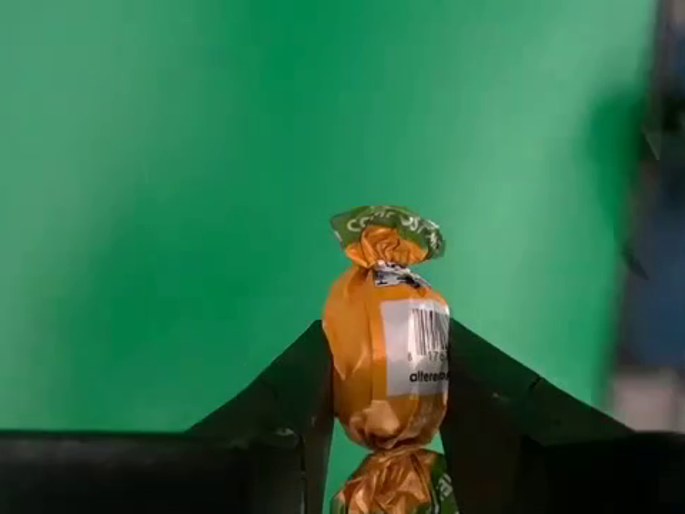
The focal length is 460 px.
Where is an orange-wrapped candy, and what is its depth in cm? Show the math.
Pixel: (384, 311)
Edges: (334, 362), (445, 358)
Size in the image = √((445 − 334)² + (362 − 358)²) = 111 px
True size ≈ 2.1 cm
Distance = focal length × true size ÷ size in the image = 460 × 2.1 ÷ 111 = 8.7 cm
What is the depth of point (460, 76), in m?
0.25
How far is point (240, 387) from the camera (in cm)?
20.8
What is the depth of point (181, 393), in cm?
19.8
